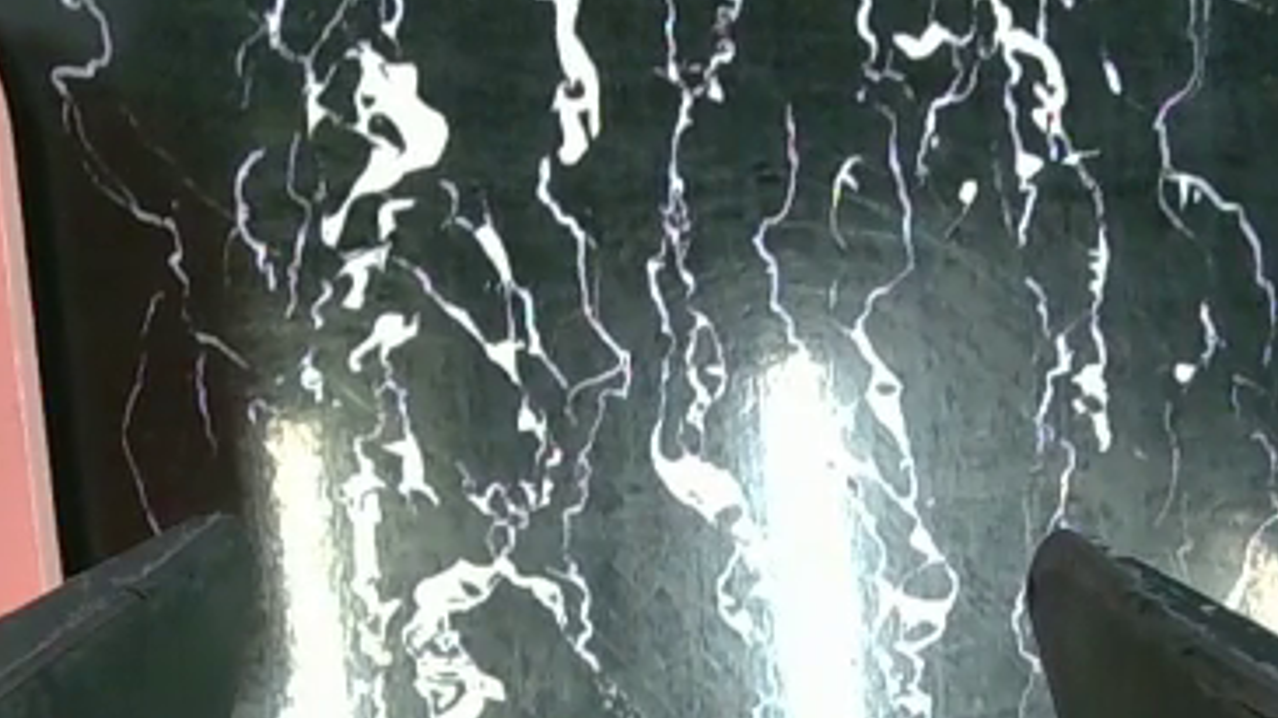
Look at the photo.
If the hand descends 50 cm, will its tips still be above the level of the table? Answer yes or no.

no

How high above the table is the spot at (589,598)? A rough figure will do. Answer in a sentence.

It's 0 cm up.

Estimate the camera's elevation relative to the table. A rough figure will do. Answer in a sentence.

It's 41 cm up.

